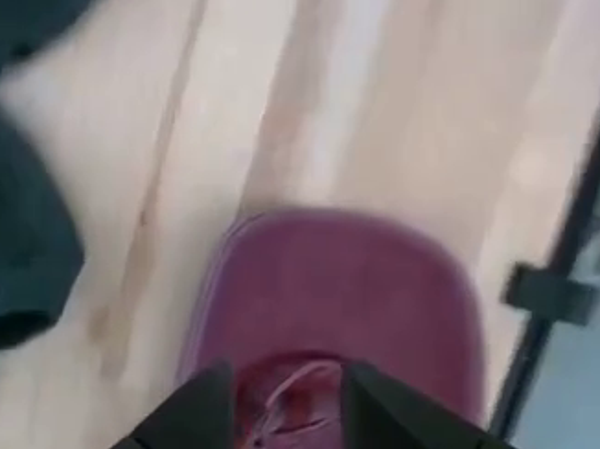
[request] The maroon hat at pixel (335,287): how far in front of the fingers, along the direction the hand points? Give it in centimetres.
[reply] 19.6 cm.
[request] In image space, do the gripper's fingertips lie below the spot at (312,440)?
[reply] No.
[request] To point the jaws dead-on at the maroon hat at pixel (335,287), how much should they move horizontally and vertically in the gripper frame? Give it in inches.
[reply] 1.8 in to the right and 2.3 in down.
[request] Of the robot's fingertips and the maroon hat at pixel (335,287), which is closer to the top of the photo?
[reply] The maroon hat at pixel (335,287).
